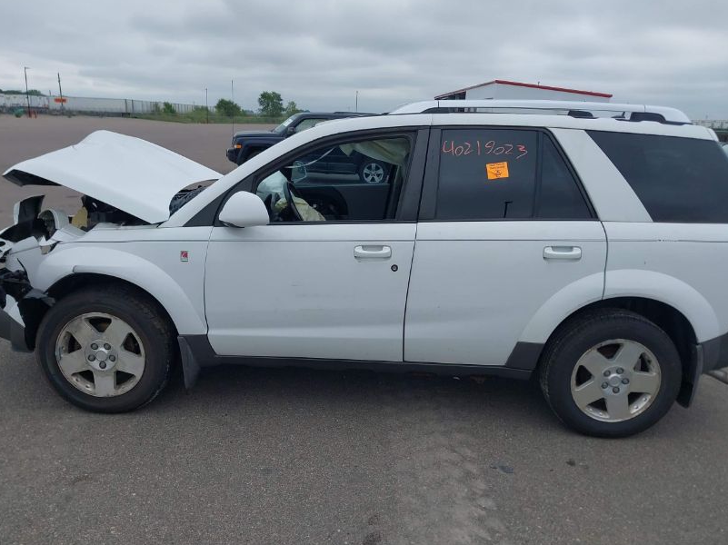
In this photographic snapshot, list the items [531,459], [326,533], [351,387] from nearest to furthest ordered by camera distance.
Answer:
[326,533] → [531,459] → [351,387]

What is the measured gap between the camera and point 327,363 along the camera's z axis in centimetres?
362

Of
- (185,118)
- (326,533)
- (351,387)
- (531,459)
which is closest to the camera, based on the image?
(326,533)

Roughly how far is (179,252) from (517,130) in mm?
2043

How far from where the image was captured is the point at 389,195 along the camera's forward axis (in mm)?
3809

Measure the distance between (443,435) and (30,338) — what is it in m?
2.58

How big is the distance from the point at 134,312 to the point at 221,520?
1.35m

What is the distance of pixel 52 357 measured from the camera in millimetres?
3593

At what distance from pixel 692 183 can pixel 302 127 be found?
11661mm

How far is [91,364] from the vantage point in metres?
3.60

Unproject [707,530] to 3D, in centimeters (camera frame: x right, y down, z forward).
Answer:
(157, 118, 279)

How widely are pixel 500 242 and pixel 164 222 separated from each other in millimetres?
1918

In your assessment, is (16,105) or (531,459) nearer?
(531,459)

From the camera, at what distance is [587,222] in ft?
11.0

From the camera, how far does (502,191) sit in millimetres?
3430

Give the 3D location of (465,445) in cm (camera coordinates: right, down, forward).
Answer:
(58, 98, 345)

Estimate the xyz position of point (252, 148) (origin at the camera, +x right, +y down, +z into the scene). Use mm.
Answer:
(-2647, -2939, 14371)

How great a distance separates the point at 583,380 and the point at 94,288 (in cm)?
292

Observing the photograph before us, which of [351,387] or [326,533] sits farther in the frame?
[351,387]

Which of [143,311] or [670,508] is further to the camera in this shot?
[143,311]

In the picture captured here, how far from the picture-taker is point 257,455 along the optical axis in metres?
3.29

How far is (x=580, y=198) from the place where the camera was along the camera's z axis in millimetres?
3398

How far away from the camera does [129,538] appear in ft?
8.63
